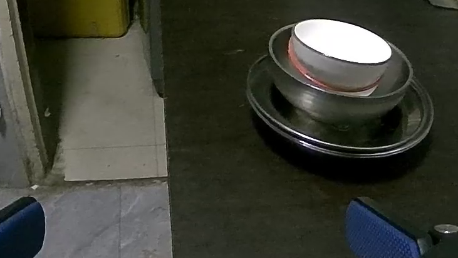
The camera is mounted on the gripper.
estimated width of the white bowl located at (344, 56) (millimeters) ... 79
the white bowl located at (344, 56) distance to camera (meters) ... 0.355
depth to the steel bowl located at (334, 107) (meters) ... 0.352
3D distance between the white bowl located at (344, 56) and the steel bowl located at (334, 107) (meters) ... 0.041
